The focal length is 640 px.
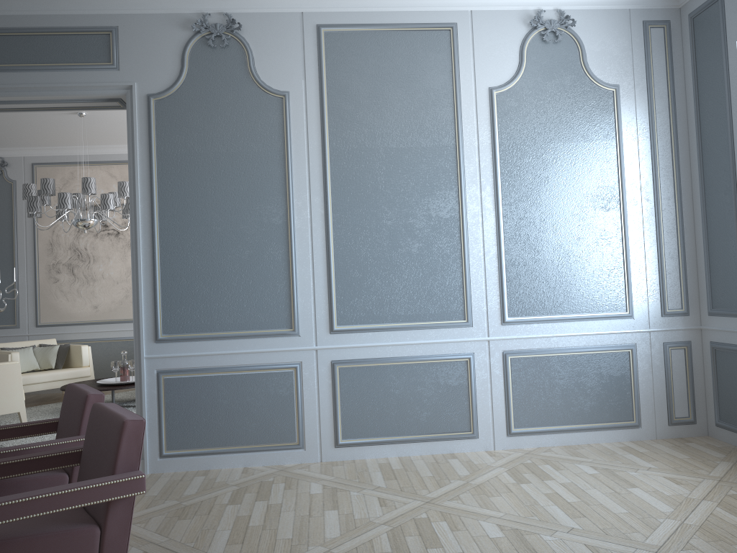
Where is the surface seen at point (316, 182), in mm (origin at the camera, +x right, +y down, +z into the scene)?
(-309, -490, 3776)

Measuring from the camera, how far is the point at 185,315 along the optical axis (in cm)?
368

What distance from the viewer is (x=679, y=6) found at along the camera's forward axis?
400cm

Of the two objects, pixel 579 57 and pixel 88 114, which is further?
pixel 88 114

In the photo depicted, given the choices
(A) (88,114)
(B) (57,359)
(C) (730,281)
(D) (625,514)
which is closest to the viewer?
(D) (625,514)

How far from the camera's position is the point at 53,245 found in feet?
23.5

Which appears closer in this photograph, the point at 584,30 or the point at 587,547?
the point at 587,547

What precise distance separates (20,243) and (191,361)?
457 centimetres

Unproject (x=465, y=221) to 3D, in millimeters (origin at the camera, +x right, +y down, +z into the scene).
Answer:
(580, -263, 3826)

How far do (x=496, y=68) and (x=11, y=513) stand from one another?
132 inches

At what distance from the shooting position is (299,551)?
244cm

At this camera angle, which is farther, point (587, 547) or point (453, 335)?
point (453, 335)

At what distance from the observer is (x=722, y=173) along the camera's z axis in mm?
3656

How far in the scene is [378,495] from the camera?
3.07 meters

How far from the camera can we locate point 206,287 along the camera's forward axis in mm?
3698

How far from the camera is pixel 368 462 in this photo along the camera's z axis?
366 cm

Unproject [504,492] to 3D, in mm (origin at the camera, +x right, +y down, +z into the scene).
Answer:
(645, 1075, 3016)

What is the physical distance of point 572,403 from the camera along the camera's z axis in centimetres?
384

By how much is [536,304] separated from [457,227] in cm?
67

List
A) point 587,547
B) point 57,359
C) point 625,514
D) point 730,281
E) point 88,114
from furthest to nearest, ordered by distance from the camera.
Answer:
point 57,359
point 88,114
point 730,281
point 625,514
point 587,547

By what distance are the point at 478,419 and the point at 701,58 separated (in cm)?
253

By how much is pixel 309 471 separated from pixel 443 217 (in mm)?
1651

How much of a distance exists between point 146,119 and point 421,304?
1.94 meters
